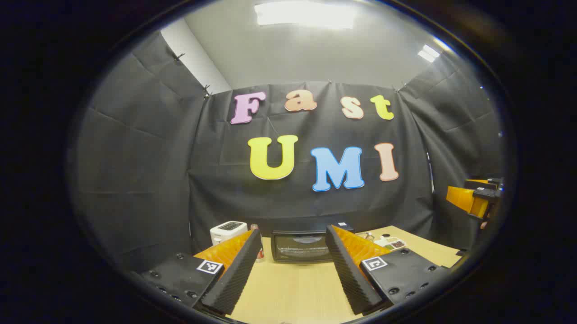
Give me the depth of the point at (322, 65). (in millimetres)
1864 mm
Give the 3D distance separating the point at (172, 211) and the point at (304, 65). (in millimetres)
2833 mm
Need the farther of the point at (330, 237) and the point at (285, 128) from the camera.
The point at (285, 128)
